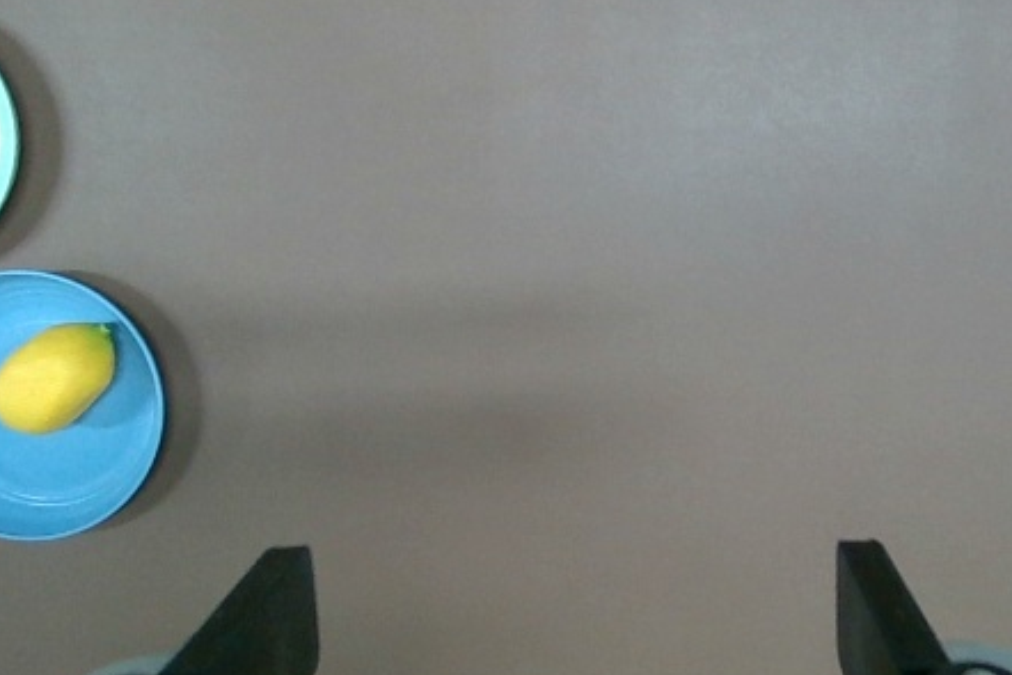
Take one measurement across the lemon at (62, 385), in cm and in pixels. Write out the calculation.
True span ≈ 5.9 cm
Opposite edges: (29, 339), (81, 412)
Apparent span = √((81 - 29)² + (412 - 339)²) = 90 px
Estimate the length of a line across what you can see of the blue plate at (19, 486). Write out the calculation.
True span ≈ 19.7 cm
Opposite edges: (32, 273), (32, 538)
Apparent span = 538 - 273 = 265 px
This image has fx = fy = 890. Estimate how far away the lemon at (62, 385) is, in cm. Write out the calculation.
Distance = focal length · true span / apparent span = 890 · 5.9 / 90 = 58.3 cm
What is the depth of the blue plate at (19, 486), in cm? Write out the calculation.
Distance = focal length · true span / apparent span = 890 · 19.7 / 265 = 66.2 cm
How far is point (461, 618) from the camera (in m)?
0.666
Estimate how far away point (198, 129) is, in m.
0.642
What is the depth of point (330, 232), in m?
0.646
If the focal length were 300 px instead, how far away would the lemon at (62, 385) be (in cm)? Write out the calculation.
Distance = focal length · true span / apparent span = 300 · 5.9 / 90 = 19.7 cm
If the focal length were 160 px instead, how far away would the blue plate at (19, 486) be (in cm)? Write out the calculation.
Distance = focal length · true span / apparent span = 160 · 19.7 / 265 = 11.9 cm
